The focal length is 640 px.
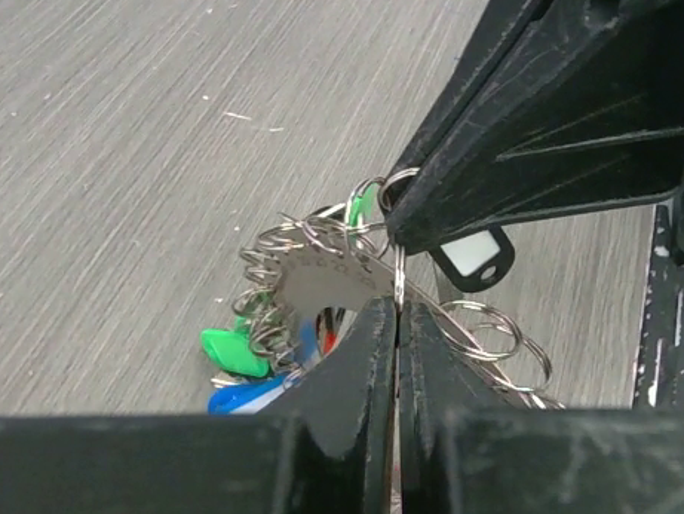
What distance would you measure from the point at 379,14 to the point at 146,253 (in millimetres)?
257

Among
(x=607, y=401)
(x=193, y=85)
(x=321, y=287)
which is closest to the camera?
(x=321, y=287)

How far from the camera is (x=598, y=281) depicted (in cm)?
35.3

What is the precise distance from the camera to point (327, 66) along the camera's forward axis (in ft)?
1.429

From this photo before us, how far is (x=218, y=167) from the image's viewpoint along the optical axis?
37.8cm

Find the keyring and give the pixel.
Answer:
(334,277)

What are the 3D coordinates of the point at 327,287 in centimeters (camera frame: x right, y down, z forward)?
(-0.4, 0.9, 18.9)

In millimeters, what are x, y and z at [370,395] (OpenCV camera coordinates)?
(4, 19, 91)

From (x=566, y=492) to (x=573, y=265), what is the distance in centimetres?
34.9

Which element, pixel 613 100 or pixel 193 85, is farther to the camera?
pixel 193 85

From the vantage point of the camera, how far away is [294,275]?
19.8cm

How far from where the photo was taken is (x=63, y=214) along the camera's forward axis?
35.2 centimetres

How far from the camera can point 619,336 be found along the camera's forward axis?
33.4 cm

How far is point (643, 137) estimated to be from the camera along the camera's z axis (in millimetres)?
147

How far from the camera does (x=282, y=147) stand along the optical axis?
391 mm

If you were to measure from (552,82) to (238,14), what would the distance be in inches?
14.65

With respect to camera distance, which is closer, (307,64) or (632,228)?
(632,228)

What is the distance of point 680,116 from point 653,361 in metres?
0.220
